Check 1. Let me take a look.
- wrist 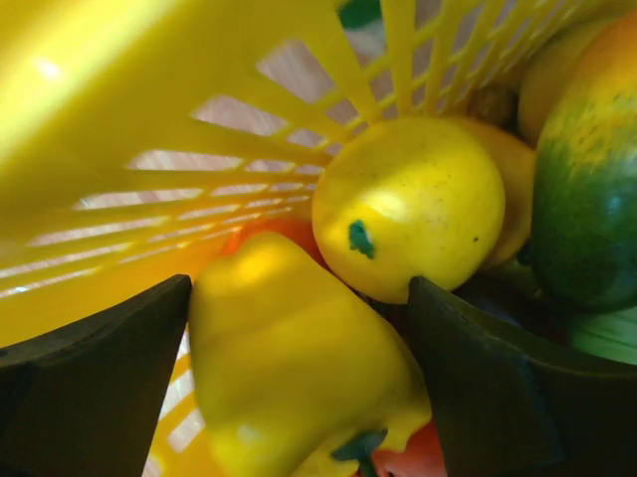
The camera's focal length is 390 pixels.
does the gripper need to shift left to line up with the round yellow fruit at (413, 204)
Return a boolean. False
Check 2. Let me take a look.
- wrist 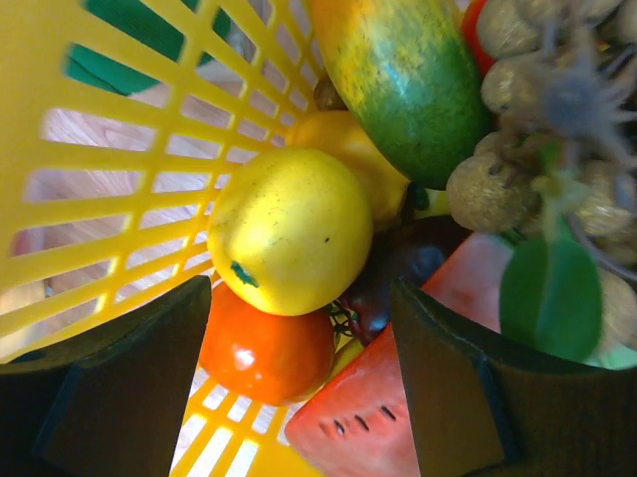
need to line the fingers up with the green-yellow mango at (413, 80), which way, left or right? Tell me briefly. Confirmed: right.
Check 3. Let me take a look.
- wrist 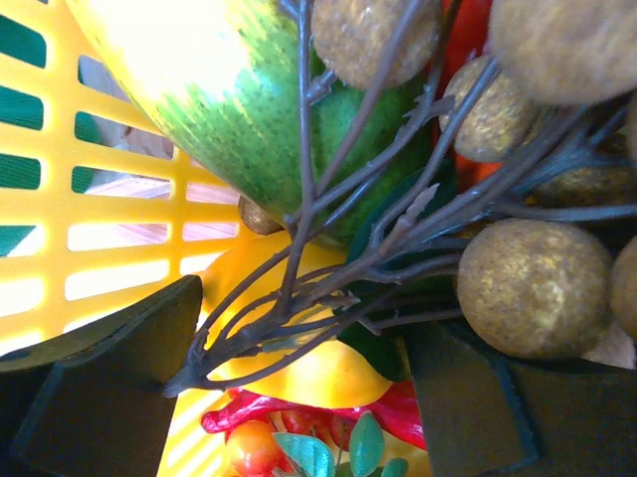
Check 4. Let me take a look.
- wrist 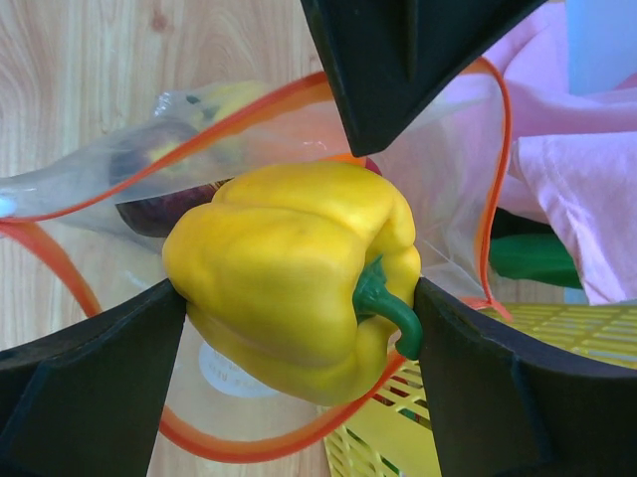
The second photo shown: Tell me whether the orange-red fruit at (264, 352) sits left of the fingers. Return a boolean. True
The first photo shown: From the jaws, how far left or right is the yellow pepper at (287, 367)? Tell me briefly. 0.002 m left, more or less.
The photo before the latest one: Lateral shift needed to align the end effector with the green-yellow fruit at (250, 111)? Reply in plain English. 0.008 m left to line up with the green-yellow fruit at (250, 111).
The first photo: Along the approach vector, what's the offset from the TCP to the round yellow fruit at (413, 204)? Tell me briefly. 0.017 m in the pointing direction.
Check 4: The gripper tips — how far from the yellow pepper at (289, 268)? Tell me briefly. Approximately 0.049 m.
